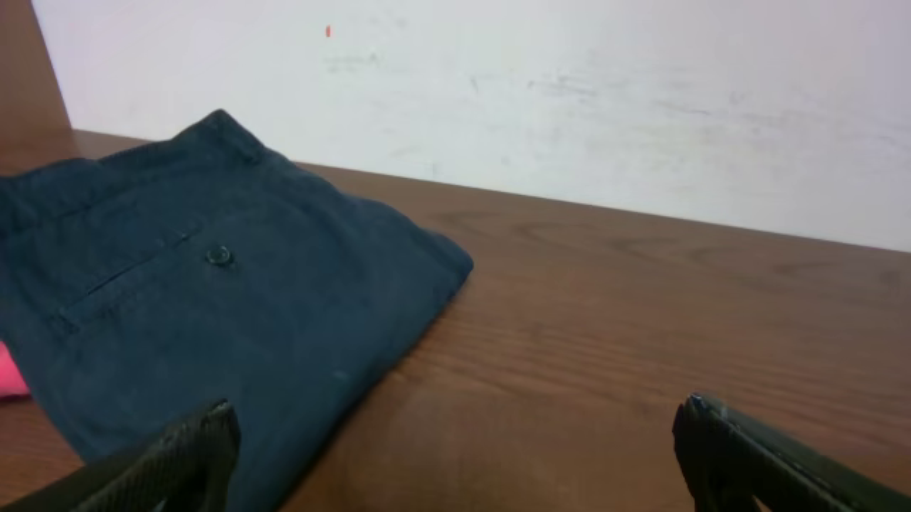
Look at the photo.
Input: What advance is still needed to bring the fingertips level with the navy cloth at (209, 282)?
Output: around 0.150 m
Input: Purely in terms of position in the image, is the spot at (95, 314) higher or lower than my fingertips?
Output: higher
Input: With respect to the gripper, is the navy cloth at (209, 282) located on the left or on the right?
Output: left
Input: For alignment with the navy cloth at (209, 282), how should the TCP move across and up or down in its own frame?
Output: left 0.136 m; down 0.051 m
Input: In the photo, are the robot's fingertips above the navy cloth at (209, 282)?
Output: no
